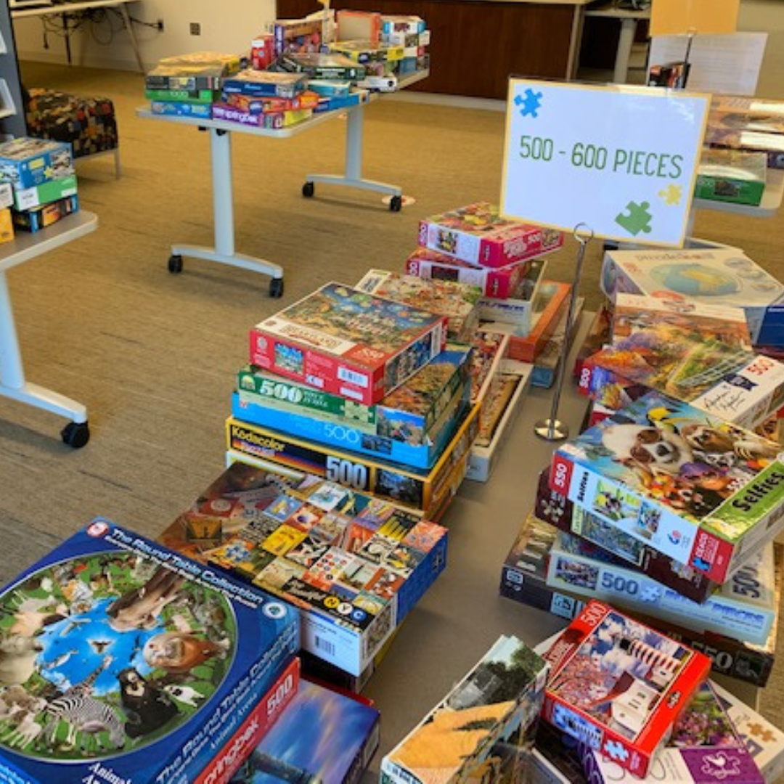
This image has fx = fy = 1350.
Looking through the camera, the blue puzzle box at (356, 433) is about six feet away.
Point (385, 670) has a depth from the camera of five feet.
The white sign board at (602, 157) appears at a camera distance of six feet.
Point (9, 522) sits deeper in the scene than point (332, 441), by two feet.
Along the camera's viewing axis, the jigsaw puzzle box at (316, 554) is five feet out.
The white sign board at (602, 157) and the jigsaw puzzle box at (316, 554) are two feet apart.
Point (1, 170) lies at roughly eight feet from the camera.
